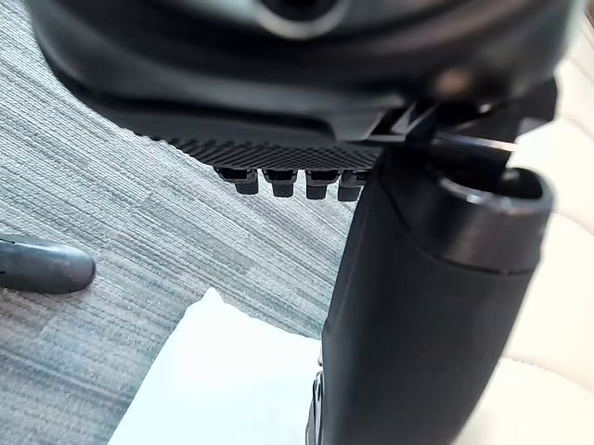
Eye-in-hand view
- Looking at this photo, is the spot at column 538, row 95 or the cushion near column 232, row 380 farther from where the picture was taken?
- The cushion near column 232, row 380.
